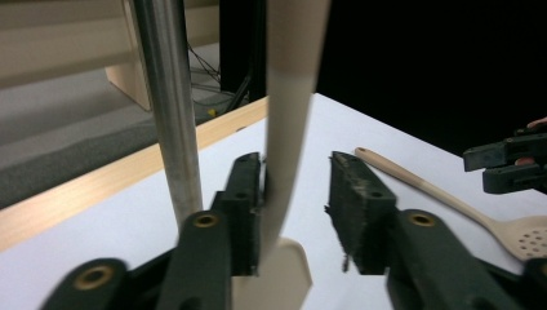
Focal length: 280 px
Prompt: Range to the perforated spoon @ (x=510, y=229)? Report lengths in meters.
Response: It's about 0.377 m away.

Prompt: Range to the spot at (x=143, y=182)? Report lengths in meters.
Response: It's about 0.407 m away.

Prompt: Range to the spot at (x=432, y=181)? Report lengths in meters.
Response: It's about 0.459 m away.

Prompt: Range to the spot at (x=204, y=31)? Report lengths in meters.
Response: It's about 1.758 m away.

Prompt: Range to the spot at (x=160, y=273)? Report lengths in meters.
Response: It's about 0.067 m away.

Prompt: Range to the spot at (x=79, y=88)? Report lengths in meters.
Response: It's about 1.940 m away.

